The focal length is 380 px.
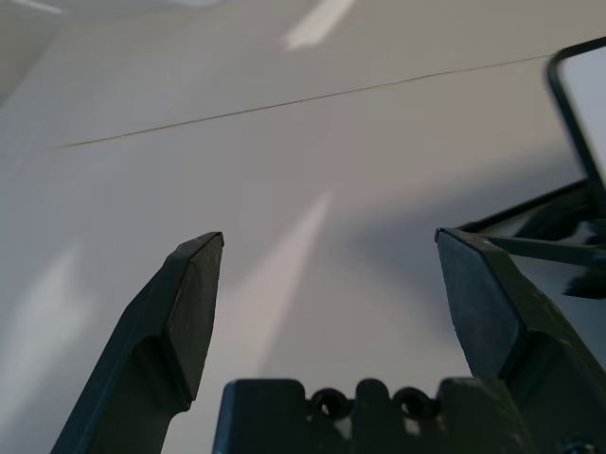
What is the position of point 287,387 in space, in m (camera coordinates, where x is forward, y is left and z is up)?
(0.062, 0.003, -0.026)

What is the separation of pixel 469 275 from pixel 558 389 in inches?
1.33

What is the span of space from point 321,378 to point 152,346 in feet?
0.47

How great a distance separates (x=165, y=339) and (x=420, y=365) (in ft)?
0.54

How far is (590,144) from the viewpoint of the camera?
0.17 metres

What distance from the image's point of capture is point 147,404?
7.5 centimetres

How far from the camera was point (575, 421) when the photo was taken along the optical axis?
0.218 feet

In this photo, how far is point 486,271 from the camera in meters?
0.09

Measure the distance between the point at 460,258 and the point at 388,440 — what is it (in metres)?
0.06

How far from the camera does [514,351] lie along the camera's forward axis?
7.7cm

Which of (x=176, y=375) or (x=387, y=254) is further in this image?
(x=387, y=254)

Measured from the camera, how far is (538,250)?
0.633 feet

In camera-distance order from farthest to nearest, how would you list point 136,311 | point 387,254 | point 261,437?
1. point 387,254
2. point 136,311
3. point 261,437

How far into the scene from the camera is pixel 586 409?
0.211ft

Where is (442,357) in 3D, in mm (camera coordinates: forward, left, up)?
(204, -76, -70)

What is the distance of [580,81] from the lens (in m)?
0.17

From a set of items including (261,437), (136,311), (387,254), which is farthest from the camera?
(387,254)

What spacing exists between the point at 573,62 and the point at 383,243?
144mm

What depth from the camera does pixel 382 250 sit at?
260 mm

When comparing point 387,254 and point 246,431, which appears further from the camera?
point 387,254

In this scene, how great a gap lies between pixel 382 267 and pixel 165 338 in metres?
0.19

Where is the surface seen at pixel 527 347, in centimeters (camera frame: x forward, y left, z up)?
(7.5, -4.5, -2.4)
